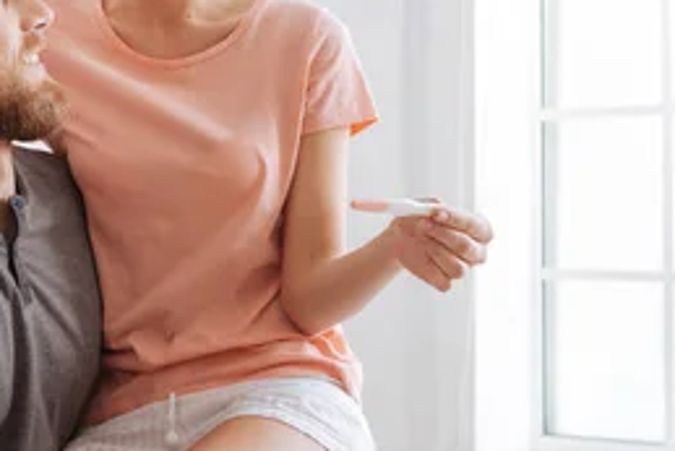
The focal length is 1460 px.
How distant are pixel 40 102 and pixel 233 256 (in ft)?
0.85

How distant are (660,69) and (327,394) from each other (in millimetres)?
2177

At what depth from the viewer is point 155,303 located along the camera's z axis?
1.46 m

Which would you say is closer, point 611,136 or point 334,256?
point 334,256

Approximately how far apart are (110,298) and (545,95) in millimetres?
2232

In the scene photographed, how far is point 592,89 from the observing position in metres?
3.50

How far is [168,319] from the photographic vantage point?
1469 millimetres

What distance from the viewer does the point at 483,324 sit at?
3302mm

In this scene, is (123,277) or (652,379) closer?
(123,277)

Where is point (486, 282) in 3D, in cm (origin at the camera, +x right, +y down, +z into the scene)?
(34, 13, 331)

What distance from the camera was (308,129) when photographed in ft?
5.04

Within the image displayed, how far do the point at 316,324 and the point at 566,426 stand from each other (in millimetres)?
2177

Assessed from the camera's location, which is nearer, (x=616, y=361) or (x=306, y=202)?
(x=306, y=202)

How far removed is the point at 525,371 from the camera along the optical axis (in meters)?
3.50

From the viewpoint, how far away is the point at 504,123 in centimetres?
340

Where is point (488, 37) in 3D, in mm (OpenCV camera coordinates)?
(344, -427, 3328)

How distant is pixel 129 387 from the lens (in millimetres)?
1462

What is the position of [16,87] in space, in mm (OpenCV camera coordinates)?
(-295, -127, 1344)

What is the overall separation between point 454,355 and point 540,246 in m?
0.43

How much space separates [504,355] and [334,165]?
1928mm

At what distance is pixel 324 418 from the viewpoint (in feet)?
4.56
